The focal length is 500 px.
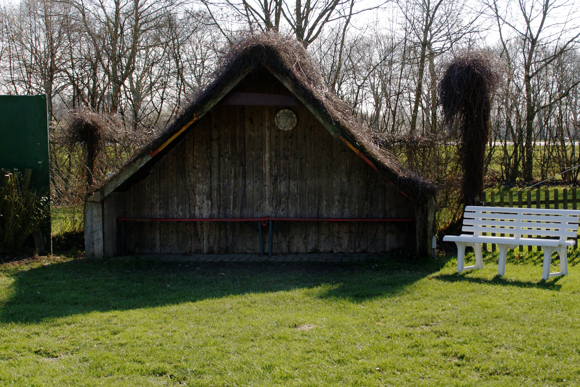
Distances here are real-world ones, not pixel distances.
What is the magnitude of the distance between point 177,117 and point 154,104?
44.3 ft

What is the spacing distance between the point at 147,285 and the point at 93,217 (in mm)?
2341

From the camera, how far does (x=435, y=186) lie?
8200 millimetres

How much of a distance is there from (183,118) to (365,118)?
6651mm

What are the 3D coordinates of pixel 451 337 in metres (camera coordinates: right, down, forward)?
(1.47, 1.30, 4.53)

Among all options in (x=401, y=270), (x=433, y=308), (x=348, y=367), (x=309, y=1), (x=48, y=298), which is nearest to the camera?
(x=348, y=367)

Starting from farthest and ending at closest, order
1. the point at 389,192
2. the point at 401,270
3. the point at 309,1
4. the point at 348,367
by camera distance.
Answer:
the point at 309,1 > the point at 389,192 > the point at 401,270 > the point at 348,367

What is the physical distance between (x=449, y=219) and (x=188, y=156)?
5189 millimetres

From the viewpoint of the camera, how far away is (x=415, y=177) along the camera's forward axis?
8.16 meters

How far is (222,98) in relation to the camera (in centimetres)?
814

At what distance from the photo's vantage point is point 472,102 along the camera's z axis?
894 centimetres

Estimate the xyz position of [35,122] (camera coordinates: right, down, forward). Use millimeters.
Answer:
(-4776, -1337, 9626)

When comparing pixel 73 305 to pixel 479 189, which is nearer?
pixel 73 305

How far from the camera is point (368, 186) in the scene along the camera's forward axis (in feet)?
30.8

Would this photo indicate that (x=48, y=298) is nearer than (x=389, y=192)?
Yes

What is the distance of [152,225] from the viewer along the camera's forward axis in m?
9.90

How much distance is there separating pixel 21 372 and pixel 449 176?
7687mm

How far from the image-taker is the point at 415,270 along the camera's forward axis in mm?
7728

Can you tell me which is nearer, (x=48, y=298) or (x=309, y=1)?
(x=48, y=298)

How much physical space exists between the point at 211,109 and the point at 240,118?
1.45 m

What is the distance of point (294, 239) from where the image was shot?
968 cm

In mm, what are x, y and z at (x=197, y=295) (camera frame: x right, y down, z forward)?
(-1176, 1302, 6501)

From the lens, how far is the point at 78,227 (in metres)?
10.6
